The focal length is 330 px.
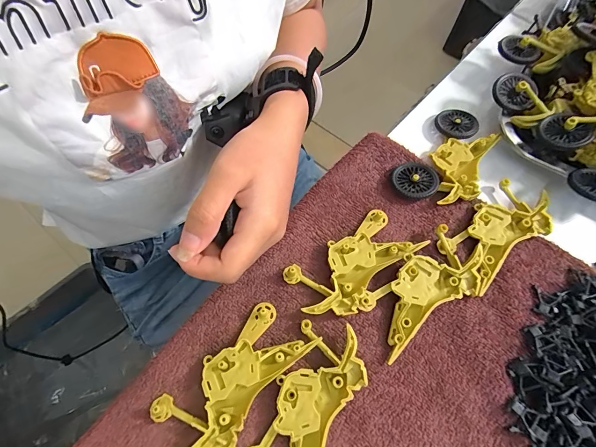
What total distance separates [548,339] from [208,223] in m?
0.241

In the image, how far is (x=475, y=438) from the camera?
0.207m

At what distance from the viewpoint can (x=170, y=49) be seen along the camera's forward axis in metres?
0.213

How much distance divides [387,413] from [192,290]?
0.273m

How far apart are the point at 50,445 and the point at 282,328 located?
80.4cm

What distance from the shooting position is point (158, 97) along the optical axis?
21.9 centimetres

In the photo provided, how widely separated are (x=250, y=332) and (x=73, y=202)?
0.177m

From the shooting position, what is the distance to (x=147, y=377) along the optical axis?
8.27 inches

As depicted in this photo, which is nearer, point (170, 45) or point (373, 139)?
point (170, 45)

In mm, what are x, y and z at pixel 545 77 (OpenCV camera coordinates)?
(225, -133, 300)

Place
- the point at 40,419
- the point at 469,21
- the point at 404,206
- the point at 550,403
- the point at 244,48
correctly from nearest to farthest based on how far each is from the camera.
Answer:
the point at 550,403 → the point at 244,48 → the point at 404,206 → the point at 40,419 → the point at 469,21

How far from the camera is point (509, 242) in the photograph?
25.3 centimetres

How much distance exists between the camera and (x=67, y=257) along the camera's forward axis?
1.053 metres

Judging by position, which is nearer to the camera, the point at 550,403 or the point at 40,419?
the point at 550,403

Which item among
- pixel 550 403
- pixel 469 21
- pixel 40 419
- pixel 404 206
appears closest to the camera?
pixel 550 403

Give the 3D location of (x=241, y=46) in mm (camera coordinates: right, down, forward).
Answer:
(-42, -131, 244)

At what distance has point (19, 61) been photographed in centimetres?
17.6

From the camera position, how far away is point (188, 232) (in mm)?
197

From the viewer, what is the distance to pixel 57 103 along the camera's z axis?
0.643 feet

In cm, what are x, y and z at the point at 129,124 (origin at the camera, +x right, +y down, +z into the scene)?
(-11.3, -6.6, 22.1)

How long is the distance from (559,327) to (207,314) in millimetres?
247

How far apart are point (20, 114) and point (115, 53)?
0.063 m

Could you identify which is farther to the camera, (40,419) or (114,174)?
(40,419)
